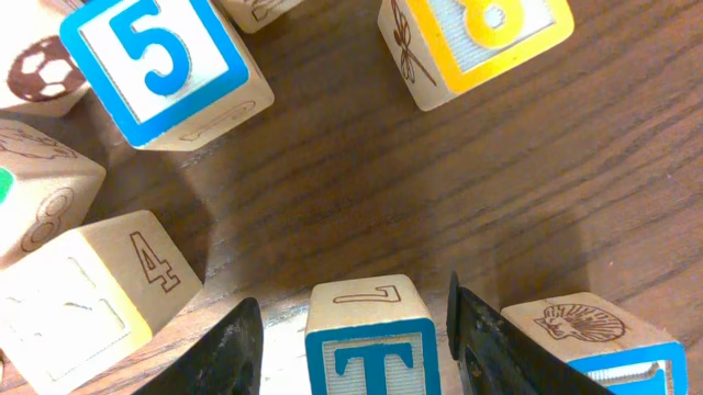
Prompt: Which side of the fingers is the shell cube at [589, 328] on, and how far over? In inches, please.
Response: Probably 2.5 inches to the right.

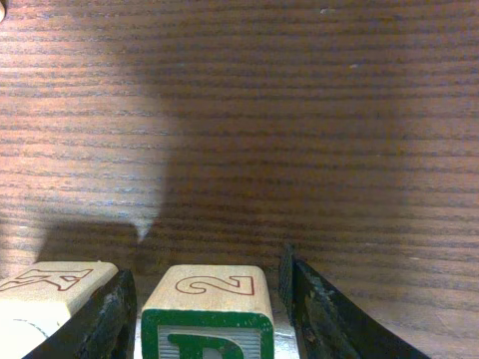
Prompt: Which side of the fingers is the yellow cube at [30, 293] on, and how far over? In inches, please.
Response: Probably 1.7 inches to the left.

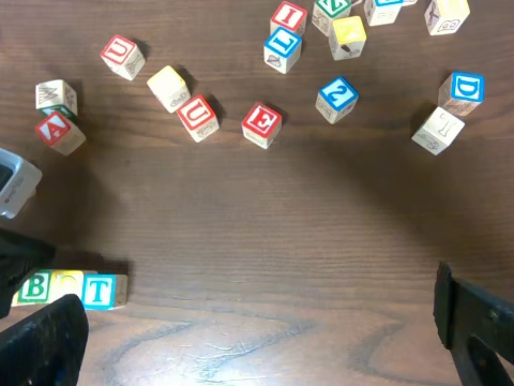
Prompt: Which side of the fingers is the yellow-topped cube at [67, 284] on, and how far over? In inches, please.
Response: Probably 6.7 inches to the left.

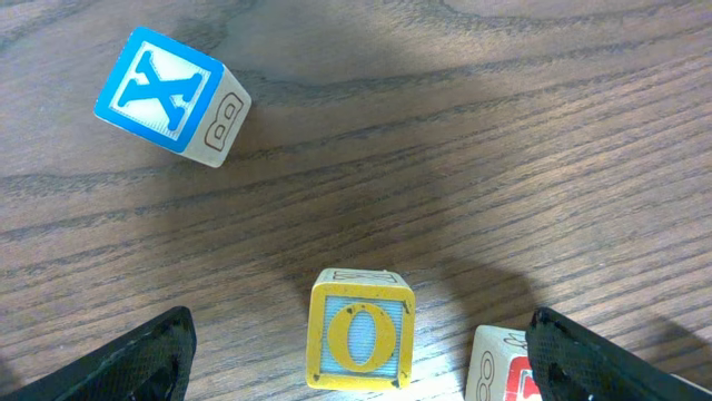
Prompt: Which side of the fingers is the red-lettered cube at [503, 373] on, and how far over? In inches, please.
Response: Probably 1.8 inches to the right.

